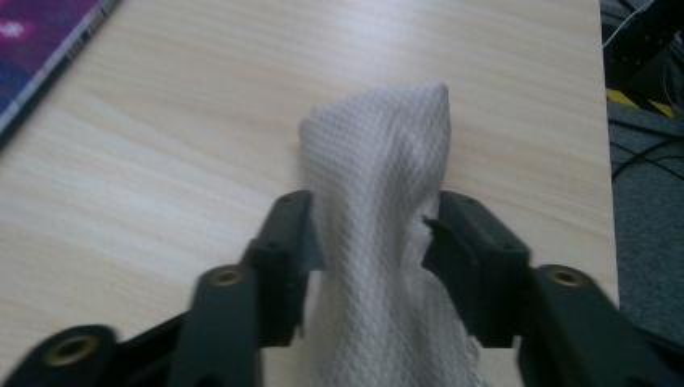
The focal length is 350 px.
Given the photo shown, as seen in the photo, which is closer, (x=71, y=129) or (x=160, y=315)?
(x=160, y=315)

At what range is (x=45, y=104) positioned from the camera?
0.479ft

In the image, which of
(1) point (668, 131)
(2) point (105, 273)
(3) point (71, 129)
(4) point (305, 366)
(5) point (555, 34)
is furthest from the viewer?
(1) point (668, 131)

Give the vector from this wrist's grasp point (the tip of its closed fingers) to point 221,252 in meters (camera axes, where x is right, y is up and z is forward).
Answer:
(-0.052, -0.013, 0.013)

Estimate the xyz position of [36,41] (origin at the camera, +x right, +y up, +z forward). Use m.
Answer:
(-0.137, 0.069, 0.157)

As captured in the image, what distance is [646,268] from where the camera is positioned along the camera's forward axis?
961mm

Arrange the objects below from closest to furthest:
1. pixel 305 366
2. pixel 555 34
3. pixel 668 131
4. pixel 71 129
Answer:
pixel 305 366, pixel 71 129, pixel 555 34, pixel 668 131

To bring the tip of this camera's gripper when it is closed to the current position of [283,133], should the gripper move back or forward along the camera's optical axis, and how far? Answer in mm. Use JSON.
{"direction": "forward", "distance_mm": 38}

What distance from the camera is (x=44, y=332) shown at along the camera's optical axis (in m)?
0.110

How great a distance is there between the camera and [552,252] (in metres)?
0.137

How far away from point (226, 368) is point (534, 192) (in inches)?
5.62

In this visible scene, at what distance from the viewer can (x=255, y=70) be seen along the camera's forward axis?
0.164 metres

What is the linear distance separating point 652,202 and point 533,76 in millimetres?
1226

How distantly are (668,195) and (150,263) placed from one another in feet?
4.712

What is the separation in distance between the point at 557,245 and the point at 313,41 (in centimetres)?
14.5

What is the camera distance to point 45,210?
127mm

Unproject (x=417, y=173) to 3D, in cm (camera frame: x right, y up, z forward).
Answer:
(2.2, 0.6, 10.2)

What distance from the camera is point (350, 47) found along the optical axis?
0.577 ft

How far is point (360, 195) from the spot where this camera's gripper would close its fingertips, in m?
0.021

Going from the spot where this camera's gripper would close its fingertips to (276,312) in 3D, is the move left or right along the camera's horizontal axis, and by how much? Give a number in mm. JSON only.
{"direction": "left", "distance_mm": 22}

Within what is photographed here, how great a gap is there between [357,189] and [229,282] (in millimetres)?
43

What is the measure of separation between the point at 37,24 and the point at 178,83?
0.072m

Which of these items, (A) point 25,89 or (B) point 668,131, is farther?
(B) point 668,131

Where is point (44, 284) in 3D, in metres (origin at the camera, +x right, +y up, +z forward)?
(-0.099, -0.030, 0.116)

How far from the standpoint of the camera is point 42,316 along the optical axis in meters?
0.112

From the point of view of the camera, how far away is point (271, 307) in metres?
0.070

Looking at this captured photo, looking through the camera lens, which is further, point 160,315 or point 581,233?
point 581,233
